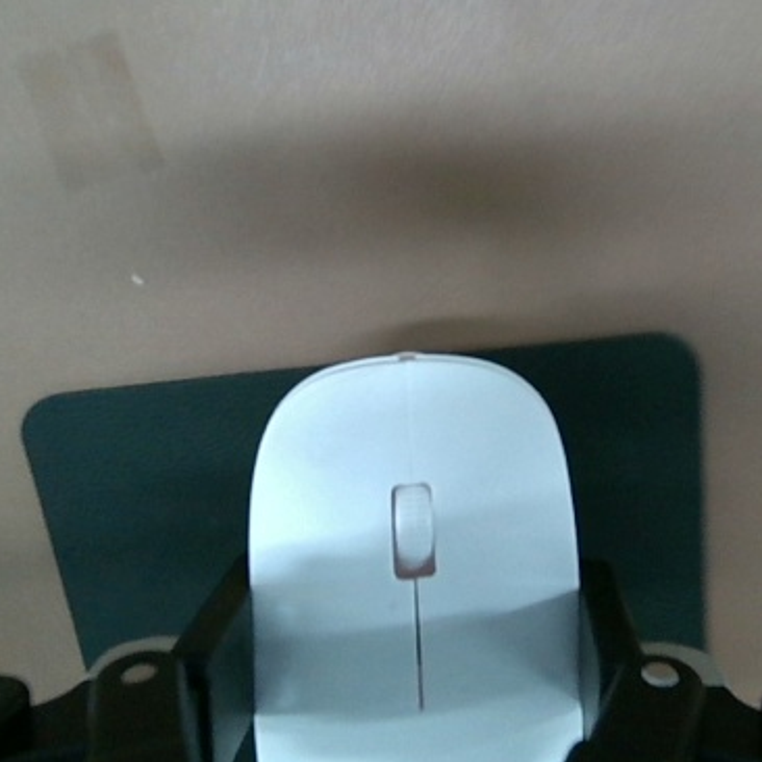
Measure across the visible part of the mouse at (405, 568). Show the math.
Real size ≈ 5.6 cm
Opposite edges: (251, 572), (577, 565)
Apparent size = √((577 − 251)² + (572 − 565)²) = 326 px
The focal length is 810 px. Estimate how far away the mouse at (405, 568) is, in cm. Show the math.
Distance from the camera = focal length × real size ÷ apparent size = 810 × 5.6 ÷ 326 = 13.9 cm
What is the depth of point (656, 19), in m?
0.173
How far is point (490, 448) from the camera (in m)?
0.139
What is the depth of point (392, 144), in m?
0.178
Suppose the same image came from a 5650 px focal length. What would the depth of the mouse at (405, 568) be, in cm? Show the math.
Distance from the camera = focal length × real size ÷ apparent size = 5650 × 5.6 ÷ 326 = 97.1 cm
